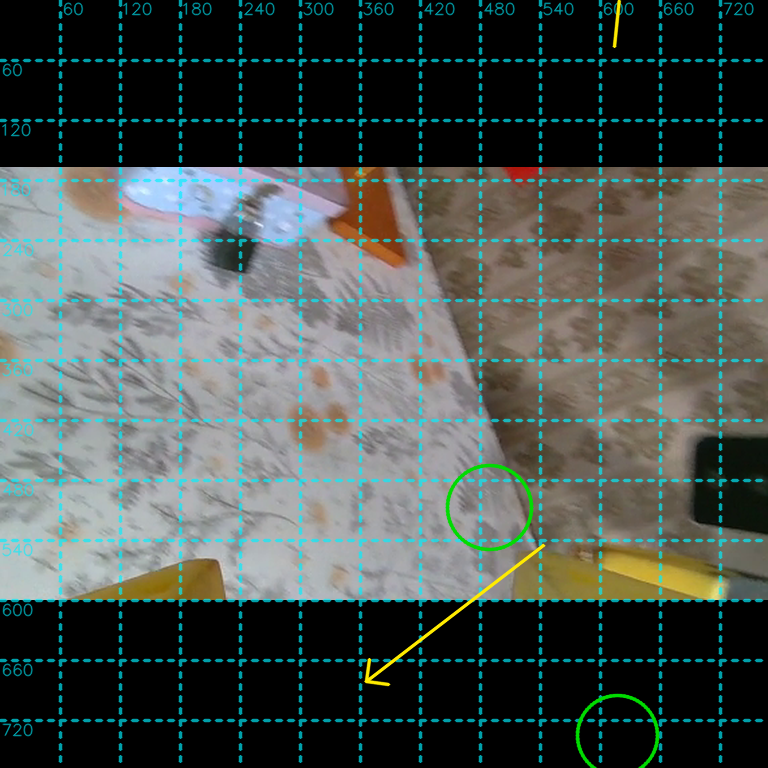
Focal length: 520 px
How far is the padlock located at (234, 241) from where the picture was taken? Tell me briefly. It's roughly 0.398 m from the lens.
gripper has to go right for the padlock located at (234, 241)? nope
